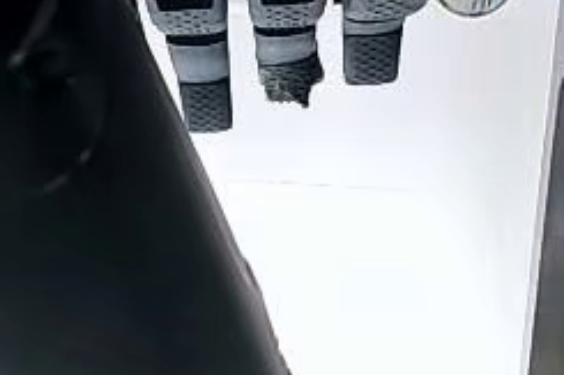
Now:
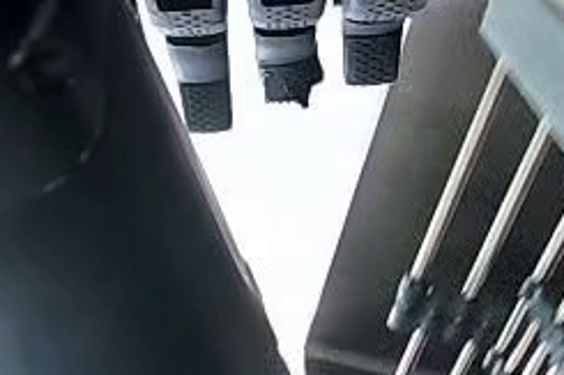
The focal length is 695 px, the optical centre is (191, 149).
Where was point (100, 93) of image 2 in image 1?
on the gripper
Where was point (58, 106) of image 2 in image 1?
on the gripper
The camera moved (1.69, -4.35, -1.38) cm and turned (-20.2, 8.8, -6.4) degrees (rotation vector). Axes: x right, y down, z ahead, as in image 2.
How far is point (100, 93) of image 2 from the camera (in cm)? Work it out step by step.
Same point in image 1: it moves with the camera, so can't triangulate
Depth ~ 6.5 cm
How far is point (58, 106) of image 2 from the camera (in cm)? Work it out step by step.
Same point in image 1: it moves with the camera, so can't triangulate
Depth ~ 6.4 cm
